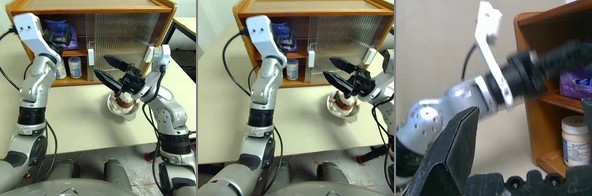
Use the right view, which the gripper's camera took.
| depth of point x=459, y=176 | 0.078 metres |
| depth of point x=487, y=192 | 0.061 metres |
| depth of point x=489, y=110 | 0.238 metres |
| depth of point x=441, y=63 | 0.694 metres |
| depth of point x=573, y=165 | 0.343 metres |
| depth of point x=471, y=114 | 0.100 metres |
